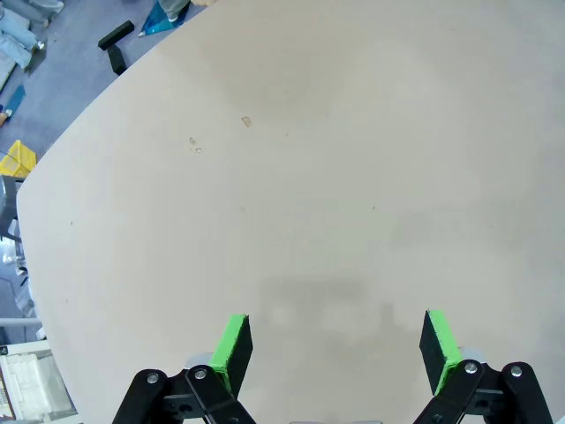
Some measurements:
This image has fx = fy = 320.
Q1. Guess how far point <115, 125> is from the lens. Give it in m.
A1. Maybe 0.331 m.

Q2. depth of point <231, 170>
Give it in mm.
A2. Roughly 276 mm.

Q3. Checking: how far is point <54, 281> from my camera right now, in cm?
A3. Point <54, 281> sits about 32.2 cm away.

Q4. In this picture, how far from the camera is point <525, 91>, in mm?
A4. Point <525, 91> sits about 214 mm away.

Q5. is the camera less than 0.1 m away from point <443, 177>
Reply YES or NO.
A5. NO.

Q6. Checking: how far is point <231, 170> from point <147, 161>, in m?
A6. Looks like 0.100 m.

